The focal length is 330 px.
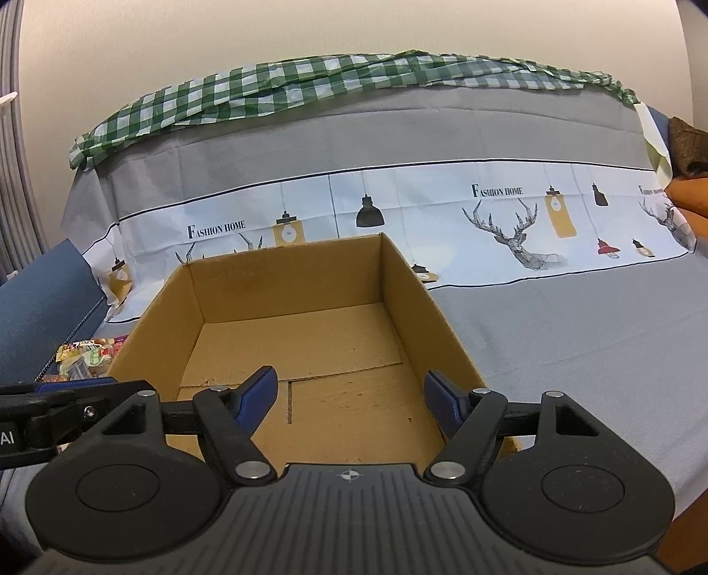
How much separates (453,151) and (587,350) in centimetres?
49.2

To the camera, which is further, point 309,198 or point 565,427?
point 309,198

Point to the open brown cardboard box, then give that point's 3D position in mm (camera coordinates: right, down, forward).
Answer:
(309,336), at (-53, 51, 414)

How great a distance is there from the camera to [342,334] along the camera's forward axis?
41.2 centimetres

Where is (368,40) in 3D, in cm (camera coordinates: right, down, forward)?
(4.3, -64.4, 64.9)

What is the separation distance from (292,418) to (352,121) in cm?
57.4

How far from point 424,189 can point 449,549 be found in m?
0.681

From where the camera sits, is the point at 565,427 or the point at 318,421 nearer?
the point at 565,427

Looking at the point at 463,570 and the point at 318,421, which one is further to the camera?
the point at 318,421

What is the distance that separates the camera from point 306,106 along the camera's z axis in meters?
0.595

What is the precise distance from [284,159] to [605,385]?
66.5cm

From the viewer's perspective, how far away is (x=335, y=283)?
44.6 cm

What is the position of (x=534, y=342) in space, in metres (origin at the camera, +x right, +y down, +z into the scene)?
(0.241, 0.060, 0.385)

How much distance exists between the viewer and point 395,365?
0.353 meters

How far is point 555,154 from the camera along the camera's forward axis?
65.5 cm

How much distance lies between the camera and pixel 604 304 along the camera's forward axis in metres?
0.434

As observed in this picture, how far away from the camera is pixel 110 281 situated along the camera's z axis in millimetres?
569

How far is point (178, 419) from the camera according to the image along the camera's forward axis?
0.083 m
